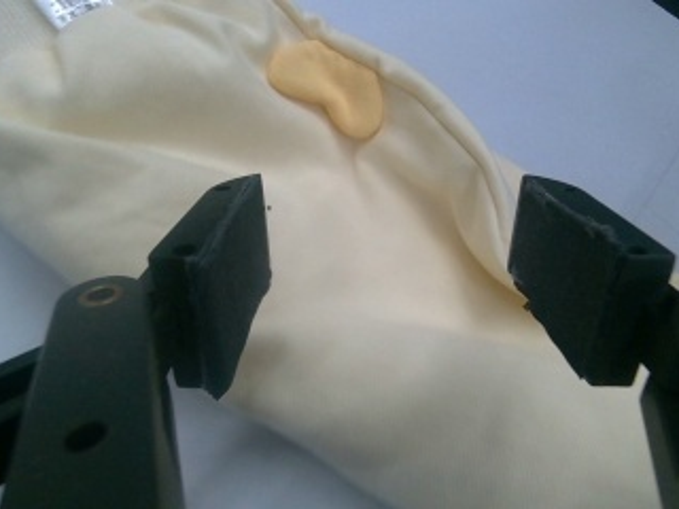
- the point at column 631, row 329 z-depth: 80 millimetres
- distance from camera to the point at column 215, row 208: 93 millimetres
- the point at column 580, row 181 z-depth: 243 millimetres
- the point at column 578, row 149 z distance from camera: 256 millimetres
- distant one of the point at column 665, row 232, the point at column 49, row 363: the point at column 665, row 232
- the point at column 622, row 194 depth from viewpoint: 246 millimetres
